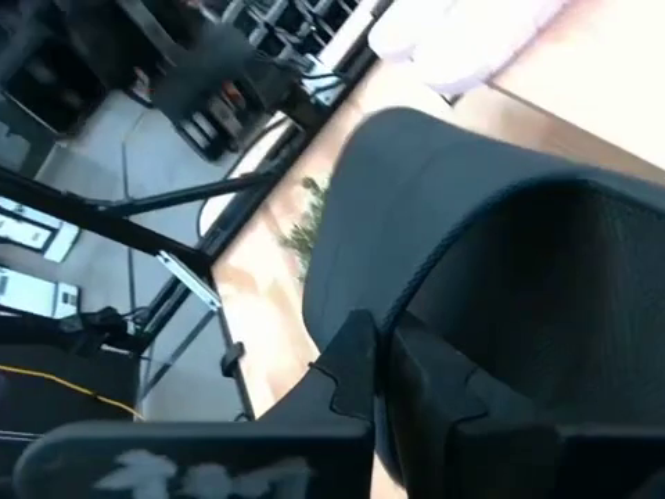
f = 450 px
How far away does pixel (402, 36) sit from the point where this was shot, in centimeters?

About 45.5 centimeters

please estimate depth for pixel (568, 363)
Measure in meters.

About 0.132 meters

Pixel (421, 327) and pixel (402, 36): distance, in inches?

About 17.1 inches

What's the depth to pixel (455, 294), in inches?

About 5.8 inches

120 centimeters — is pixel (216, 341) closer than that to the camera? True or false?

True

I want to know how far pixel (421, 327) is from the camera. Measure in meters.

About 0.092 meters

